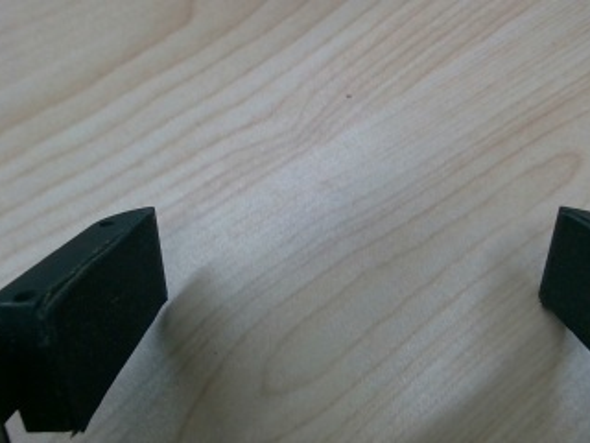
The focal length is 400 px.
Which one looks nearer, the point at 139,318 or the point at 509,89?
the point at 139,318

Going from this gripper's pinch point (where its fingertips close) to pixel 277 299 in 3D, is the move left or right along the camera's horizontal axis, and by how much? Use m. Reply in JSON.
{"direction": "left", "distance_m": 0.021}

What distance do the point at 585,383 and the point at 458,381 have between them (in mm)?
28

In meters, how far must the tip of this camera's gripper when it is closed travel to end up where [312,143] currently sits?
0.028

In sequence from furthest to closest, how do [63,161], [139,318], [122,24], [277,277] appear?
1. [122,24]
2. [63,161]
3. [277,277]
4. [139,318]

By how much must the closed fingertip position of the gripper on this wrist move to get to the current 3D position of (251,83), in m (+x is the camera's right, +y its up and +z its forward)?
(-0.030, 0.046, 0.018)

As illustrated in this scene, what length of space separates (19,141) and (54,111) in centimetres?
1.4

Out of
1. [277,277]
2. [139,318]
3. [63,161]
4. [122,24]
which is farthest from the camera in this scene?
[122,24]

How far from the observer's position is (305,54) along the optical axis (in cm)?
13.3

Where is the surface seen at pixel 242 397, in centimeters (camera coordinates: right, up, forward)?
(-1.2, -3.9, 9.0)

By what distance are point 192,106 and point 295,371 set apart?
0.281 feet

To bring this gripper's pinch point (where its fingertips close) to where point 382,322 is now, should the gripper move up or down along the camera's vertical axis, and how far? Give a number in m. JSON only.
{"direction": "down", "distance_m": 0.022}

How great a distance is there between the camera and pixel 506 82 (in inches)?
4.73

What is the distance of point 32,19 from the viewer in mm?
153

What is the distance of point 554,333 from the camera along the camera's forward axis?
0.290 ft

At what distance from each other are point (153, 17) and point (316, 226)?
0.338ft

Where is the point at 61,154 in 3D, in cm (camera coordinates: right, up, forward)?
(-7.0, 2.0, 12.4)

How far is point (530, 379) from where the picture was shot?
85 millimetres

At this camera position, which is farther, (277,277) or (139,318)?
(277,277)

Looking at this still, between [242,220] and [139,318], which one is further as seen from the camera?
[242,220]

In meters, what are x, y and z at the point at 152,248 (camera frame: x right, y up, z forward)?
(-0.029, -0.005, 0.083)

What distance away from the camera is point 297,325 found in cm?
9.5

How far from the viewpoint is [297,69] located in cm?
13.0

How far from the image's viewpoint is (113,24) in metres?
0.148

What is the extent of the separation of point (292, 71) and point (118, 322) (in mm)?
93

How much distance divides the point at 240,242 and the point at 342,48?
0.074 meters

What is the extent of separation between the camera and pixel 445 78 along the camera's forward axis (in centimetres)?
12.3
